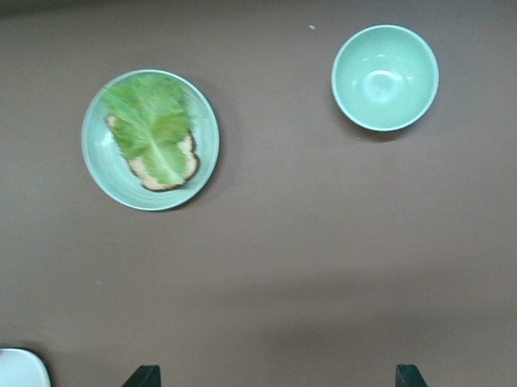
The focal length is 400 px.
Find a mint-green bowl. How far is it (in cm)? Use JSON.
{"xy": [384, 74], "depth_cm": 54.3}
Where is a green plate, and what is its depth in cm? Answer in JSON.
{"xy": [108, 167], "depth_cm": 58.4}
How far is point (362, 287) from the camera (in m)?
0.58
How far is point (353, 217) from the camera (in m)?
0.57
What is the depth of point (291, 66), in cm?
56.9
